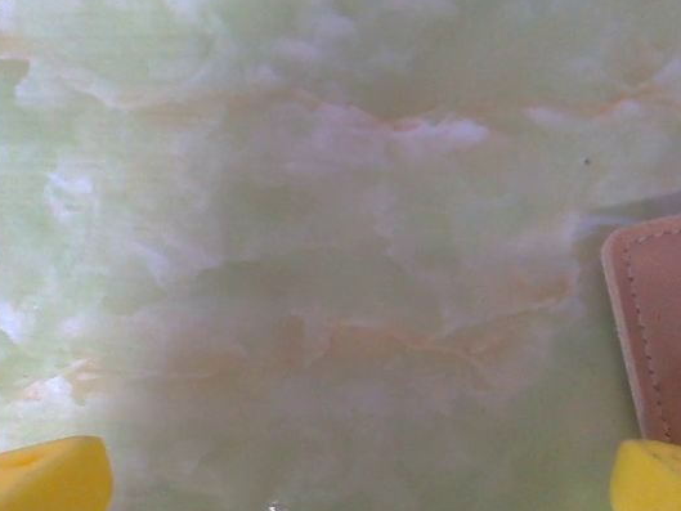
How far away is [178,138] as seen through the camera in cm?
11.1

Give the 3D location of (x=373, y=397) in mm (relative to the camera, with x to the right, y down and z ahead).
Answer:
(7, 29, 104)

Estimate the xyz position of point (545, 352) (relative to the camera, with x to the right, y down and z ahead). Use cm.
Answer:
(4.1, 1.9, 9.9)

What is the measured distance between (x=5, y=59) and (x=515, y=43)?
0.113m

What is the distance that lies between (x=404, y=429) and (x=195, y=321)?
0.165 feet

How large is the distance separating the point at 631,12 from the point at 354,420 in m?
0.098

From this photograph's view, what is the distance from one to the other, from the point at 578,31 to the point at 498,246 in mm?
45

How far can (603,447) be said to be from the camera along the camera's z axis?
96 millimetres

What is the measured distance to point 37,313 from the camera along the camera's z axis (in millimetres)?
116

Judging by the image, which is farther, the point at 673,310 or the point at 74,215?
the point at 74,215

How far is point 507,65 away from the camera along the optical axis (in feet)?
0.331

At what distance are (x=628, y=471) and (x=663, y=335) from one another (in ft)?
0.089

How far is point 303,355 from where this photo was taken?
10.6 centimetres

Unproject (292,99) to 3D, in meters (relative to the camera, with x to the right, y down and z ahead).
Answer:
(-0.010, -0.033, 0.108)

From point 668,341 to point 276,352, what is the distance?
0.256 ft

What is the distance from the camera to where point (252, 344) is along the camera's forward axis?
108 mm

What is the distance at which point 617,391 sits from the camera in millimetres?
96

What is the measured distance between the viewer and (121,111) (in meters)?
0.114

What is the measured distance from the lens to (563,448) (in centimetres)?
9.8
